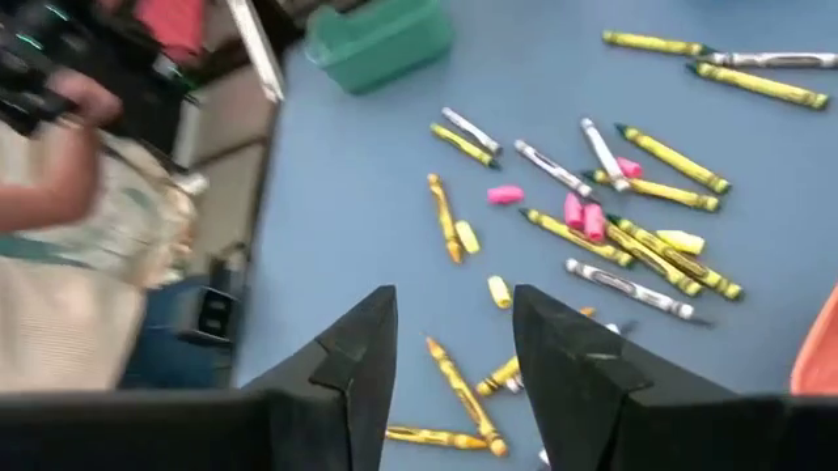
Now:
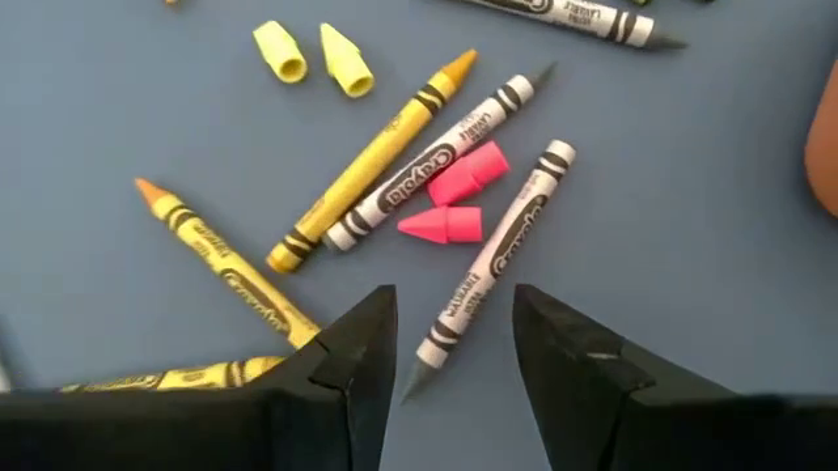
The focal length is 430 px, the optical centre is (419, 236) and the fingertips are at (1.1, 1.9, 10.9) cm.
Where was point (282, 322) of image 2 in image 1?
[478, 419]
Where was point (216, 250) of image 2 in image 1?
[456, 378]
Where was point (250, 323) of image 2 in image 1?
[464, 418]
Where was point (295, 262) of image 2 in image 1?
[489, 392]
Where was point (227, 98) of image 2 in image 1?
[472, 309]
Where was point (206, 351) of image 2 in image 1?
[441, 425]
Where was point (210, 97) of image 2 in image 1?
[465, 307]
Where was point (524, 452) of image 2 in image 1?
out of view
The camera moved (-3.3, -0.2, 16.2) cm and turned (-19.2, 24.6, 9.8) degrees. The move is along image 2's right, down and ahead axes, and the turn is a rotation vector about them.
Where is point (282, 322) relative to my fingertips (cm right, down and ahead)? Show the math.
In image 1: (478, 419)
Lens distortion: small
Corrected for the turn = (478, 419) rotated by (19.2, -24.6, -9.8) degrees = (308, 270)
Parallax in y = 270 - 322 = -52 px
Pixels from centre = 270 - 236 = 34 px
Depth = (focal length * move down - pixels from centre * move ahead) / parallax = (430 * (-0.2) - 34 * 16.2) / (-52) = (-86 - 550.8) / (-52) = -636.8 / (-52) = 12.2 cm
Right of the camera = (x - centre x) * depth / focal length = (282 - 419) * 12.2 / 430 = -3.9 cm
Down from the camera = (y - centre y) * depth / focal length = (322 - 236) * 12.2 / 430 = 2.4 cm
From the fingertips = (right, down, depth) - fingertips = (-3.9, 2.4, 12.2) - (1.1, 1.9, 10.9) = (-5.0, 0.5, 1.3) cm
Between the fingers? maybe
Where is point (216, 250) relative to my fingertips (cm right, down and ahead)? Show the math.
In image 1: (456, 378)
Lens distortion: small
Corrected for the turn = (456, 378) rotated by (19.2, -24.6, -9.8) degrees = (279, 239)
Parallax in x = 279 - 216 = 63 px
Pixels from centre = 279 - 419 = -140 px
Depth = (focal length * move right - pixels from centre * move ahead) / parallax = (430 * (-3.3) - (-140) * 16.2) / 63 = (-1419 - (-2268)) / 63 = 849 / 63 = 13.5 cm
Right of the camera = (x - centre x) * depth / focal length = (216 - 419) * 13.5 / 430 = -6.4 cm
Down from the camera = (y - centre y) * depth / focal length = (250 - 236) * 13.5 / 430 = 0.4 cm
From the fingertips = (right, down, depth) - fingertips = (-6.4, 0.4, 13.5) - (1.1, 1.9, 10.9) = (-7.5, -1.5, 2.6) cm
Between the fingers? no
